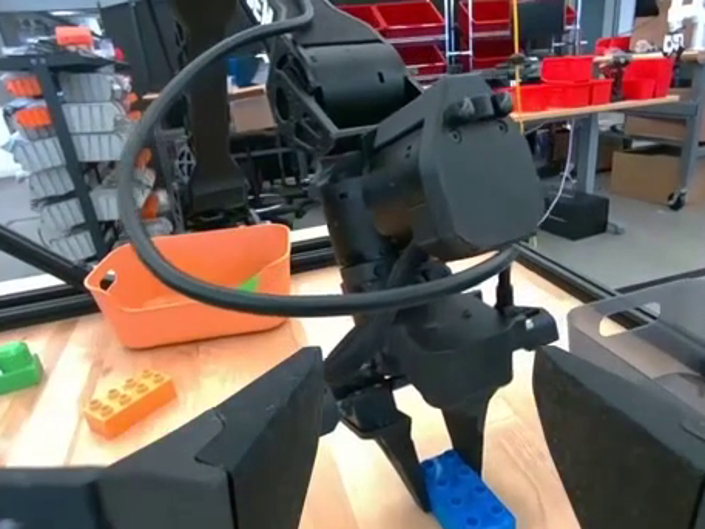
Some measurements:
Operator: What's the approach-axis offset to the orange block seen at (114, 411) from the fingertips (centimeters)? Reply in plain English.
Robot: The orange block seen at (114, 411): 23.3 centimeters.
Operator: Left or right of the claw is the blue block seen at (474, 517)? Reply in plain English.
Robot: right
Operator: Given the gripper's current pointing direction, how far ahead of the fingertips is the blue block seen at (474, 517) (centimeters)? Reply in plain English.
Robot: Around 11.6 centimeters to go.
Operator: Sideways and up-down adjustment to point the claw at the orange block seen at (114, 411) (centimeters)? Reply in plain English.
Robot: Shift it 21.8 centimeters to the left and 17.6 centimeters down.
